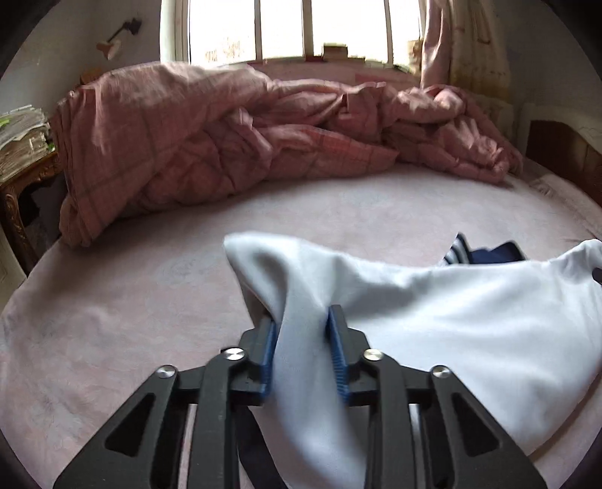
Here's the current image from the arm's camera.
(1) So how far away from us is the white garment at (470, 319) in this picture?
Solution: Around 13.8 cm.
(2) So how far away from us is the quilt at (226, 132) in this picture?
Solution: Around 32.8 cm.
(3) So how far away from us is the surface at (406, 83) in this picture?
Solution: Around 83.5 cm.
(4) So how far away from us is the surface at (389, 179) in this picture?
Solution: Around 43.9 cm.
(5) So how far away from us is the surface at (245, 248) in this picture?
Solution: Around 13.9 cm.
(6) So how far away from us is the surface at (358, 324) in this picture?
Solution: Around 14.3 cm.
